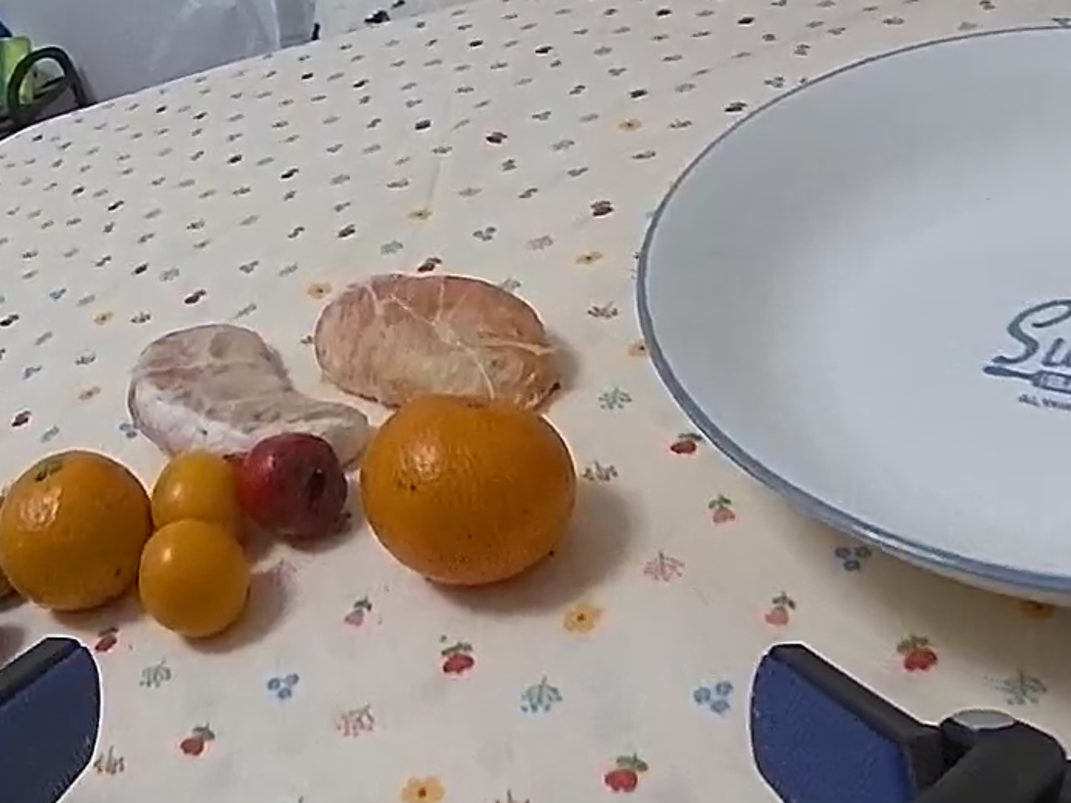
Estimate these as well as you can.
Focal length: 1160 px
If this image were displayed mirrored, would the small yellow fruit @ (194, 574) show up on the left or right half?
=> right
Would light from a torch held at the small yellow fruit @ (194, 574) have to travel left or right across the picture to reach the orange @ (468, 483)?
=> right
